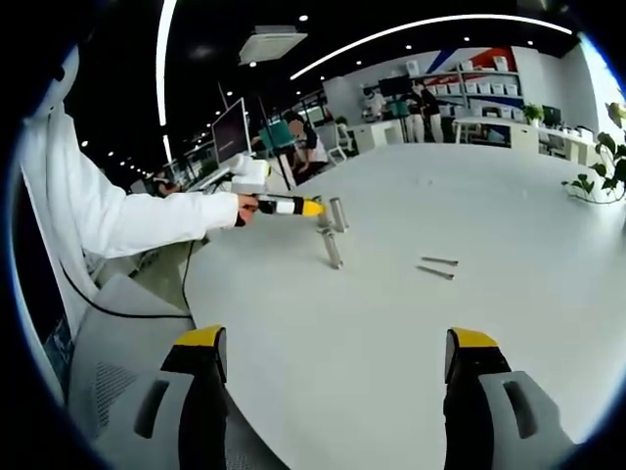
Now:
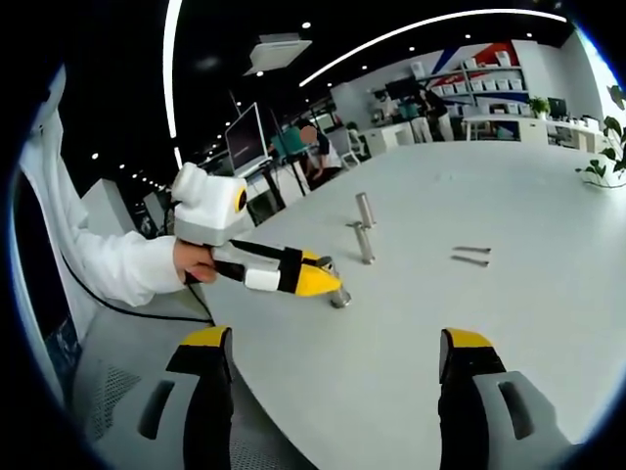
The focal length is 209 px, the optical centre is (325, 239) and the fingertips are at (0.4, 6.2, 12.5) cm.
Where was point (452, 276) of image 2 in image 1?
[415, 287]
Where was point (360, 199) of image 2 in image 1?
[334, 203]
